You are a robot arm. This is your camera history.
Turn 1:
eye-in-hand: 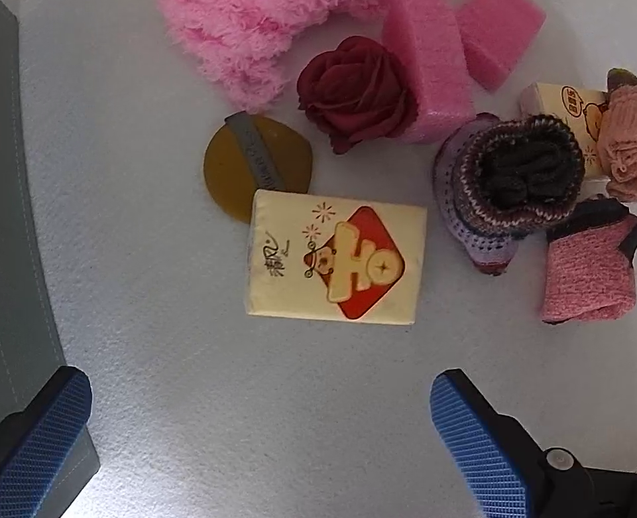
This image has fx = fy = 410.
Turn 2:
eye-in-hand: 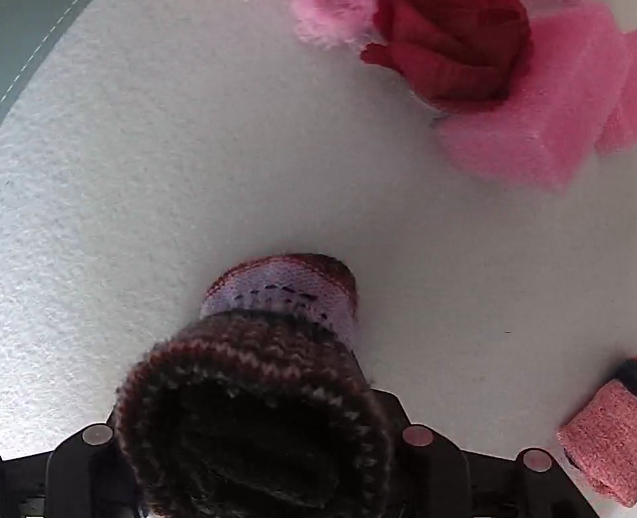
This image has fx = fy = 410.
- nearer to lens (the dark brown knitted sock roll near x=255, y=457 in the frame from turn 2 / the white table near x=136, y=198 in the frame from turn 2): the dark brown knitted sock roll
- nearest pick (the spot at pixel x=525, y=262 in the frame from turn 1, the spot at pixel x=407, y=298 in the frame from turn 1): the spot at pixel x=407, y=298 in the frame from turn 1
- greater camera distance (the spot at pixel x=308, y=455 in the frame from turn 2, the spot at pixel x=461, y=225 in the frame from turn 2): the spot at pixel x=461, y=225 in the frame from turn 2
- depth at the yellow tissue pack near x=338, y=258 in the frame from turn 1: 7.0 inches
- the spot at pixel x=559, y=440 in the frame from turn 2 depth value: 6.5 inches
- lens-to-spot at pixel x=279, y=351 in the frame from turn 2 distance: 2.8 inches
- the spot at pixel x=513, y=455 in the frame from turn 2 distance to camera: 6.2 inches
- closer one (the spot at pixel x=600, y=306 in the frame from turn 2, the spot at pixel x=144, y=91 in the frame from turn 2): the spot at pixel x=144, y=91 in the frame from turn 2
